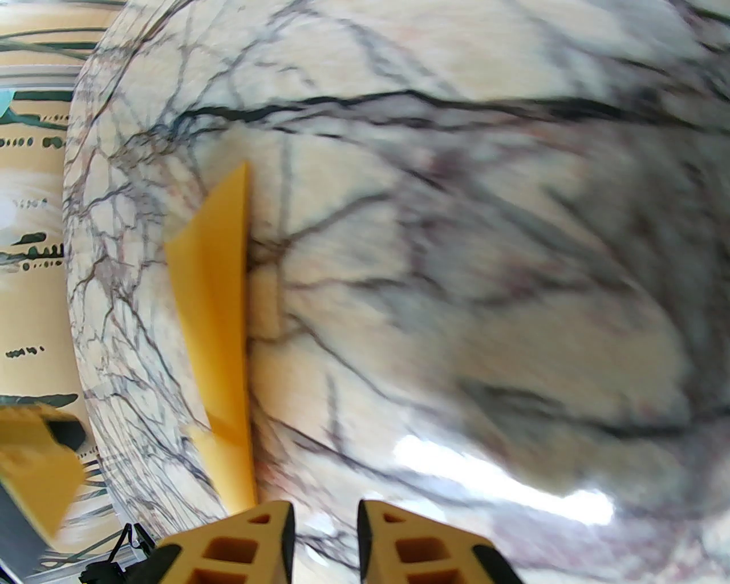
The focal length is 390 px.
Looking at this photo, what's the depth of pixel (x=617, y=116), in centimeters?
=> 6.3 cm
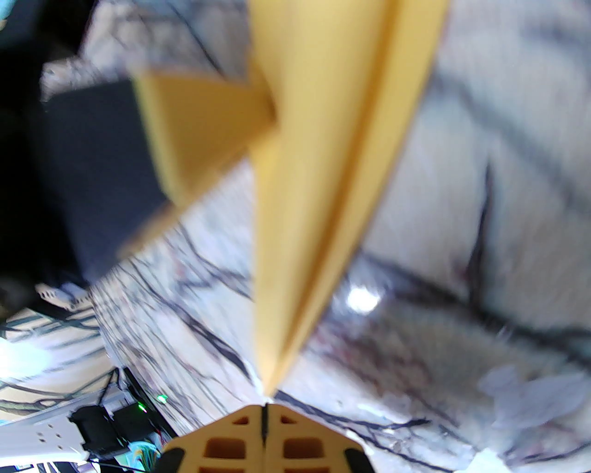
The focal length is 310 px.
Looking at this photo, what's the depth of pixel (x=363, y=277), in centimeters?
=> 8.3 cm
